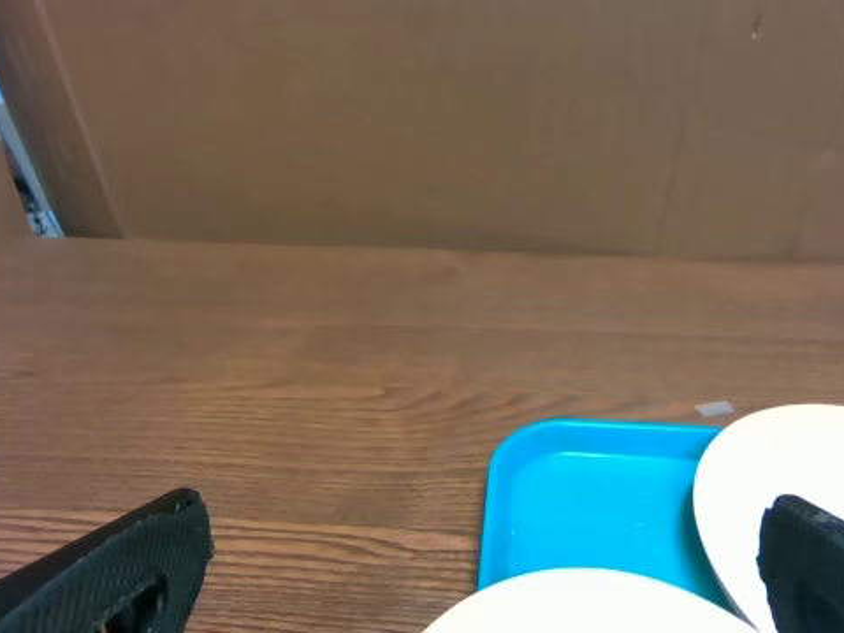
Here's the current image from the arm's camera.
Q1. Measured only along the gripper's pointing direction, how far away from the fingertips is the tray at (589, 502) in metres?
A1. 0.167

Q2. how much to nudge the hand left or right for the tray at (589, 502)
(Unit: metres) Count right as positive.
A2. 0.057

